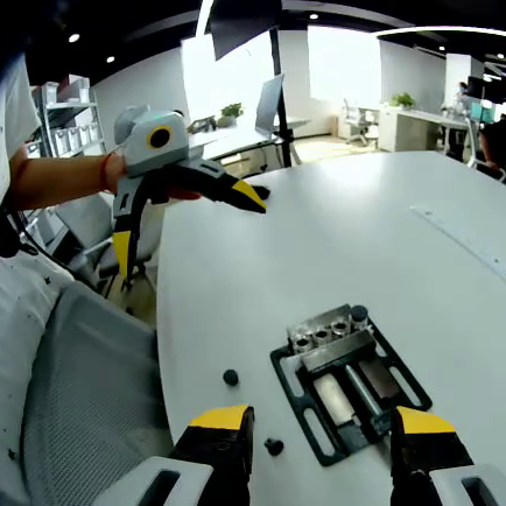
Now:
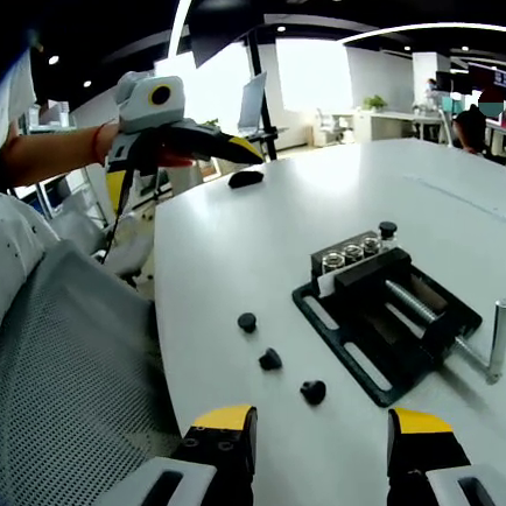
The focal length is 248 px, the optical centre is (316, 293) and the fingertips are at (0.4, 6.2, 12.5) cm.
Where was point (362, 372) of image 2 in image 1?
[313, 437]
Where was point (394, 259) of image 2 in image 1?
[357, 346]
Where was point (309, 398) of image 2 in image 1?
[270, 450]
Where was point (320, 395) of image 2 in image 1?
[278, 449]
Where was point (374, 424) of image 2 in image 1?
[318, 481]
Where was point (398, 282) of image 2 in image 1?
[357, 367]
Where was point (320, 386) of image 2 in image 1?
[279, 444]
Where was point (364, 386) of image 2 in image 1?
[313, 448]
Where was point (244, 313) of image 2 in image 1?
[228, 368]
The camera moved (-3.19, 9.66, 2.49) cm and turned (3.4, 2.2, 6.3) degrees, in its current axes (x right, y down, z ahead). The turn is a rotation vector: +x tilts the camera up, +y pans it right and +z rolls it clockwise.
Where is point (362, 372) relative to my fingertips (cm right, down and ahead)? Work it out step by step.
In image 1: (313, 437)
Lens distortion: too large to triangulate
Estimated depth ~ 18.8 cm
Right of the camera ~ 3.6 cm
Down from the camera ~ 6.3 cm
From the fingertips = (right, down, depth) - fingertips = (3.6, 6.3, 18.8) - (0.4, 6.2, 12.5) = (3.2, 0.1, 6.3) cm
Between the fingers? no
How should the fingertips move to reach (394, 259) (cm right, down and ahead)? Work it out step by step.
In image 1: (357, 346)
Lens distortion: small
Without the rotation = (357, 346) rotated by (-3.4, -2.2, -6.3) degrees = (354, 357)
Shift in y = 357 - 259 = 98 px
Pixels from centre = 357 - 293 = 64 px
Depth = (focal length * move down - pixels from centre * move ahead) / shift = (248 * 9.66 - 64 * 2.49) / 98 = (2395.68 - 159.36) / 98 = 2236.32 / 98 = 22.8 cm
Right of the camera ~ 7.5 cm
Down from the camera ~ -3.3 cm
From the fingertips = (right, down, depth) - fingertips = (7.5, -3.3, 22.8) - (0.4, 6.2, 12.5) = (7.1, -9.5, 10.3) cm
Between the fingers? no
